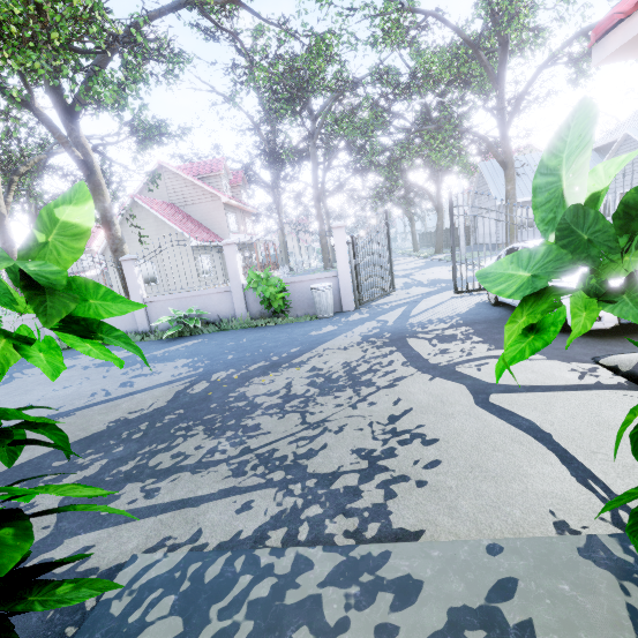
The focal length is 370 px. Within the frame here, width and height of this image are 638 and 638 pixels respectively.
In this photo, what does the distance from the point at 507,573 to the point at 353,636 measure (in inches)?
33.3

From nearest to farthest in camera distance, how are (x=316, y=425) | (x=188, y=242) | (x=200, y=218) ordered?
1. (x=316, y=425)
2. (x=188, y=242)
3. (x=200, y=218)

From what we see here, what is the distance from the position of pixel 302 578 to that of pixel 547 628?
1.16 meters

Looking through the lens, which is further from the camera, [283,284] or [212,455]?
[283,284]

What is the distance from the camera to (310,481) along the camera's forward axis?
121 inches

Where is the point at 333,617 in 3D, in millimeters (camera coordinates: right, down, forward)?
(72, 1455, 1716)

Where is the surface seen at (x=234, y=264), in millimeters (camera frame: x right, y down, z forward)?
(-2547, -1602, 11184)

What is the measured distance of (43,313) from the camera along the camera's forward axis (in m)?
1.07

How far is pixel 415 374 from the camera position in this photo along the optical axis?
522 centimetres

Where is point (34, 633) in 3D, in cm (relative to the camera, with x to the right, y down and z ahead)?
(-163, 180, 198)

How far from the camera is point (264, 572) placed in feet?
6.64

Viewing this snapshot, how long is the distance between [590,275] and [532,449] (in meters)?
2.43

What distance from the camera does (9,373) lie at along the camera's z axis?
30.2 feet

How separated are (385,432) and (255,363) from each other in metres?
3.69

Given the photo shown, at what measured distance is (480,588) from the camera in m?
1.77

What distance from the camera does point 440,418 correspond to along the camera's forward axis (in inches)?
152

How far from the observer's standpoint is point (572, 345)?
18.1 feet

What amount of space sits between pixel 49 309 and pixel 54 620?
2.18 metres

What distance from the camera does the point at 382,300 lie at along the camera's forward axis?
12390mm

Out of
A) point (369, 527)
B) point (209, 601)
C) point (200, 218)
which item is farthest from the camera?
point (200, 218)

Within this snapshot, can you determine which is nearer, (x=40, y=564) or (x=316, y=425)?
(x=40, y=564)

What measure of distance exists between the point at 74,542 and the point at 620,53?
5.96 meters
